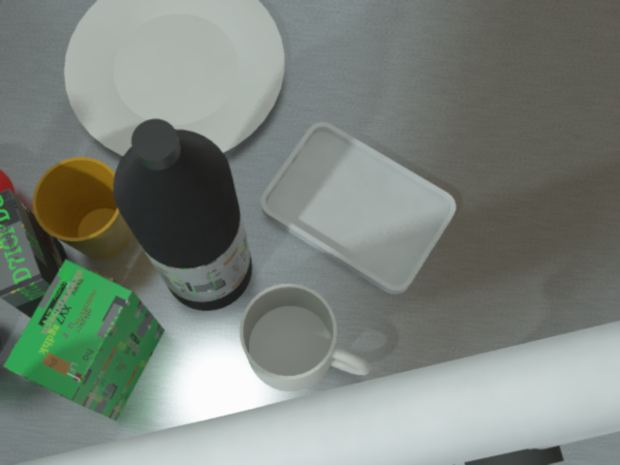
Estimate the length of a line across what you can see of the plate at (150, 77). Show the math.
Physical size ~ 22.9 cm
Opposite edges: (65, 77), (282, 77)
Size in the image = 282 - 65 = 217 px
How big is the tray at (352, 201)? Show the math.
Physical size ~ 17.1 cm
Opposite edges: (286, 161), (430, 250)
Size in the image = sqrt((430 - 286)**2 + (250 - 161)**2) = 169 px
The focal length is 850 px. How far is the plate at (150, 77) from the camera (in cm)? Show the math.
Depth = focal length * physical size / size in the image = 850 * 22.9 / 217 = 89.7 cm
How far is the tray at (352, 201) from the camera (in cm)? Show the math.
Depth = focal length * physical size / size in the image = 850 * 17.1 / 169 = 86.0 cm
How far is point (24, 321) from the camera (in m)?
0.831
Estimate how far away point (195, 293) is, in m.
0.764
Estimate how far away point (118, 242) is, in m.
0.817
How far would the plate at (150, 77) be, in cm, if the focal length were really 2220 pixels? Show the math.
Depth = focal length * physical size / size in the image = 2220 * 22.9 / 217 = 234.3 cm
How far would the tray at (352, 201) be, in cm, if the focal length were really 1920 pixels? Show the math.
Depth = focal length * physical size / size in the image = 1920 * 17.1 / 169 = 194.3 cm
